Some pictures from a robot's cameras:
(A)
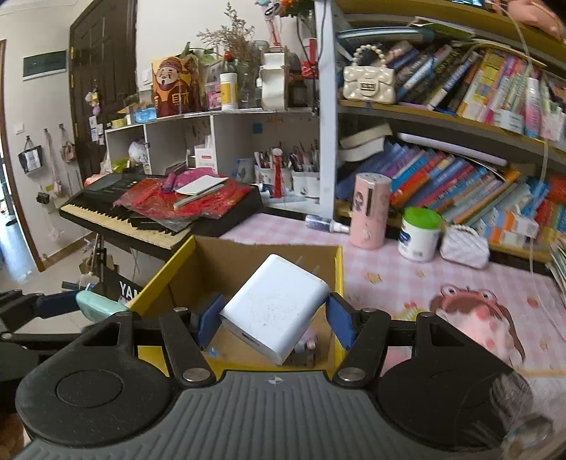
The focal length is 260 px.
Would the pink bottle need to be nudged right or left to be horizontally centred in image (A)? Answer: left
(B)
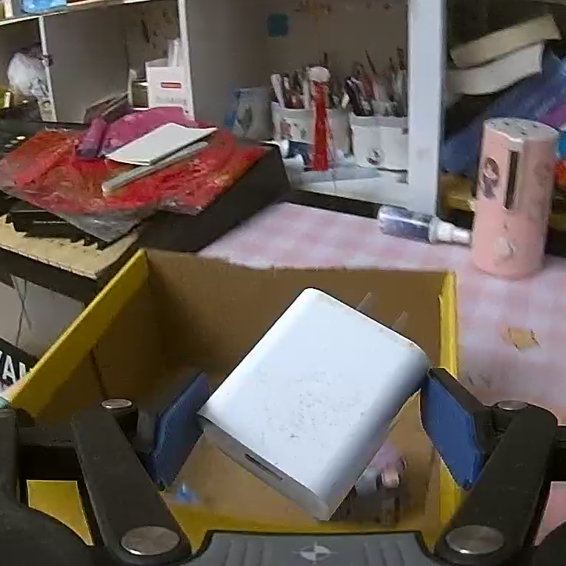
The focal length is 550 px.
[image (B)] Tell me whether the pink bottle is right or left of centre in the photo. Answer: right
